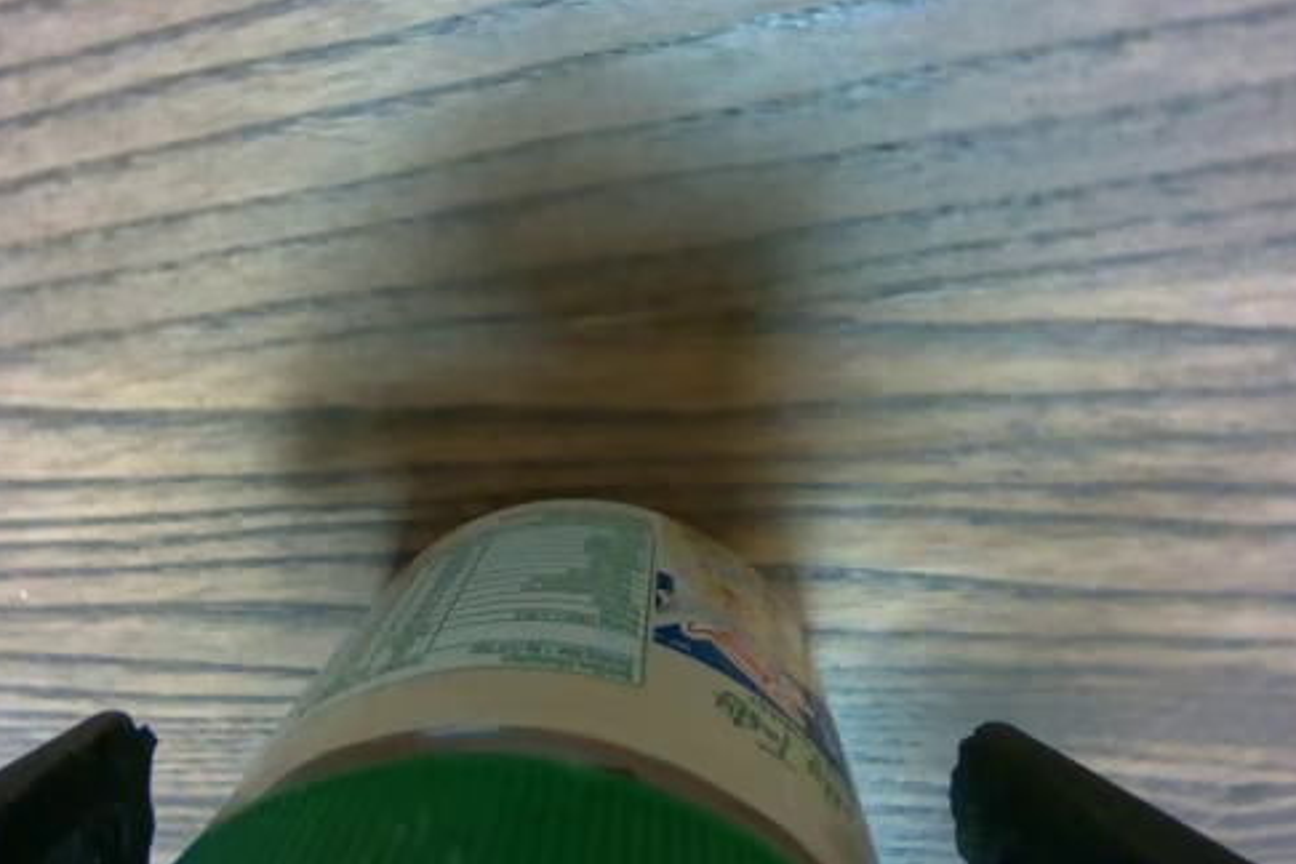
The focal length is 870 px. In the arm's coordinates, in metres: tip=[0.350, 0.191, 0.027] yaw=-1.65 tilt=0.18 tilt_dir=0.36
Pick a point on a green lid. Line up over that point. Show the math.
Green lid: pixel (481, 841)
Spot straight below the gripper: (594, 625)
Gap right in the image ≈ -0.003 m
Gap up in the image ≈ 0.020 m, after correcting for the viewing angle (in raw pixels, the point is below the landing spot)
Image right, in the arm's axes = (cos(yaw), sin(yaw)) = (cos(-1.65), sin(-1.65)) = (-0.079, -0.997)
Image up, in the arm's axes = (-sin(yaw), cos(yaw)) = (0.997, -0.079)
Move = gap right * image right + gap up * image up = -0.003 * (-0.079, -0.997) + 0.020 * (0.997, -0.079) = (0.020, 0.001) m
Goal = tip + move = (0.350, 0.191) + (0.020, 0.001) = (0.370, 0.192) m
Distance to move = sqrt(0.020^2 + 0.001^2) = 0.02002 m
Lined up to begin with (within 0.02 m)? 0.02002 >= 0.02, so no
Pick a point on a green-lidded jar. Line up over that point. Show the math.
Green-lidded jar: pixel (550, 761)
Spot straight below the gripper: (594, 625)
Gap right in the image ≈ 0.000 m
Gap up in the image ≈ 0.020 m, after correcting for the viewing angle (in raw pixels, the point is below the landing spot)
Image right, in the arm's axes = (cos(yaw), sin(yaw)) = (cos(-1.65), sin(-1.65)) = (-0.079, -0.997)
Image up, in the arm's axes = (-sin(yaw), cos(yaw)) = (0.997, -0.079)
Move = gap right * image right + gap up * image up = 0.000 * (-0.079, -0.997) + 0.020 * (0.997, -0.079) = (0.020, -0.002) m
Goal = tip + move = (0.350, 0.191) + (0.020, -0.002) = (0.370, 0.189) m
Distance to move = sqrt(0.020^2 + (-0.002)^2) = 0.02010 m
Lined up to begin with (within 0.02 m)? 0.02010 >= 0.02, so no
